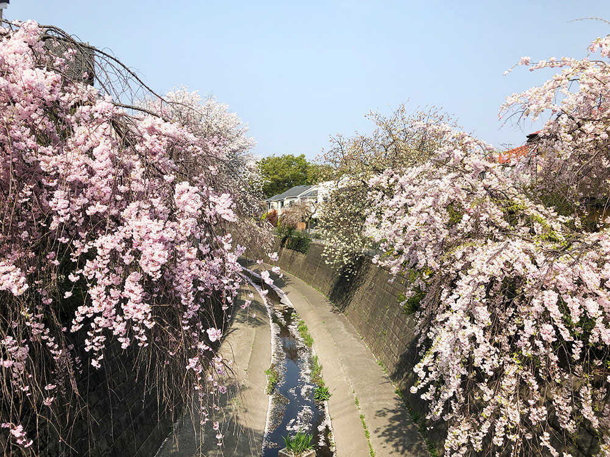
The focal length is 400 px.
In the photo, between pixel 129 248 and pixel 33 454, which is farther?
pixel 33 454

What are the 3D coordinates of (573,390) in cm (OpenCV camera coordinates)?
(388, 234, 580)

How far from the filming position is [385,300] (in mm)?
17688

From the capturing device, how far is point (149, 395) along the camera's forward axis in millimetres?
9430

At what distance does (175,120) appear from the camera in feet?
18.1

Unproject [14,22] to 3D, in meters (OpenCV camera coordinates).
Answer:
(-3.78, -2.68, 5.21)

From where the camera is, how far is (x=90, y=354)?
22.8 ft

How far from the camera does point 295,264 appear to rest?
37.8 meters

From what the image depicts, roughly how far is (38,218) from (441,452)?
951 centimetres

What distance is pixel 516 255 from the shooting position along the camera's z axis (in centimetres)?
596

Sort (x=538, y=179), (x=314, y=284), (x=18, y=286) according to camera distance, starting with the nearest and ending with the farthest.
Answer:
(x=18, y=286) < (x=538, y=179) < (x=314, y=284)

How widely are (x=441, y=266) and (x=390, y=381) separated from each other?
7808mm

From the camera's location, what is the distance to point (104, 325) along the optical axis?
14.5 ft

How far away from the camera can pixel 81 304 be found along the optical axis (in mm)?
6074

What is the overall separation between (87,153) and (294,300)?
23813 millimetres

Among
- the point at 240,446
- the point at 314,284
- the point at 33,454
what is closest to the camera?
the point at 33,454

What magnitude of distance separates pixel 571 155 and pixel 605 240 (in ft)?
9.50

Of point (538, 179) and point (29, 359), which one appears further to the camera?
point (538, 179)

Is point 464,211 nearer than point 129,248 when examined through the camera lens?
No

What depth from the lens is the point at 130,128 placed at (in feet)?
17.7

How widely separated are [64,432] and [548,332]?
7.31 metres

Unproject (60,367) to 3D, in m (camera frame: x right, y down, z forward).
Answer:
(-3.28, 1.86, 5.39)

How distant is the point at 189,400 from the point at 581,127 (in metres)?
8.05
